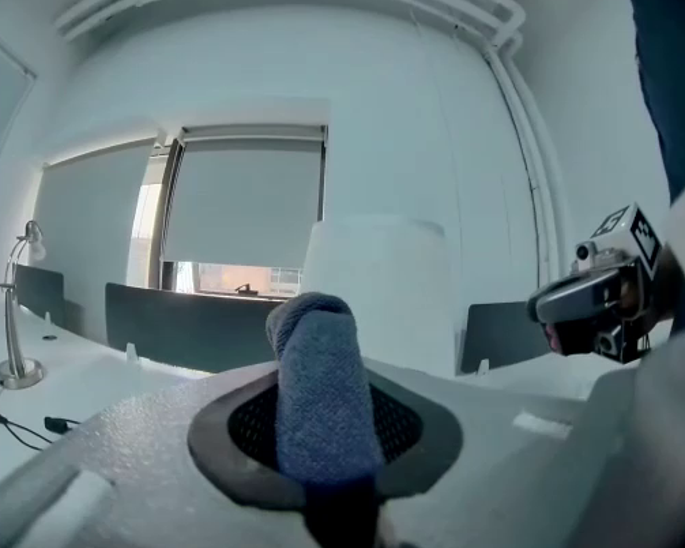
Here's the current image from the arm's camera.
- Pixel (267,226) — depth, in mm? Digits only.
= 806
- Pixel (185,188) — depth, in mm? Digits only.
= 756
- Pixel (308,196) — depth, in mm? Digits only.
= 829
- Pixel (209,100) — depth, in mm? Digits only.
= 590
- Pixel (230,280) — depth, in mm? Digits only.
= 1134
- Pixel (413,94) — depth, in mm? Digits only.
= 735
